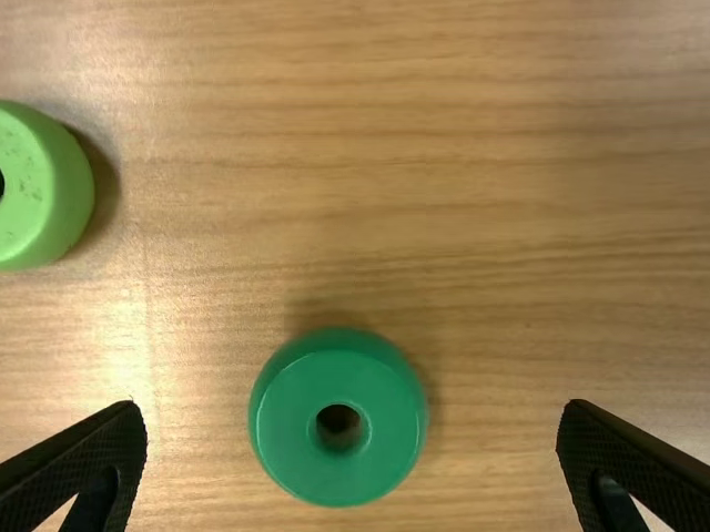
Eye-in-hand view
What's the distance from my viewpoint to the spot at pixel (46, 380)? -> 6.0 in
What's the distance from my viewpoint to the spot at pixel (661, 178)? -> 5.8 in
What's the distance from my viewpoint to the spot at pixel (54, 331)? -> 5.9 in
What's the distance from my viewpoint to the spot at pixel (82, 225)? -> 5.5 in
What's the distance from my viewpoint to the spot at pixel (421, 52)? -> 5.7 in
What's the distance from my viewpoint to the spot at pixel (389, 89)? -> 5.7 in
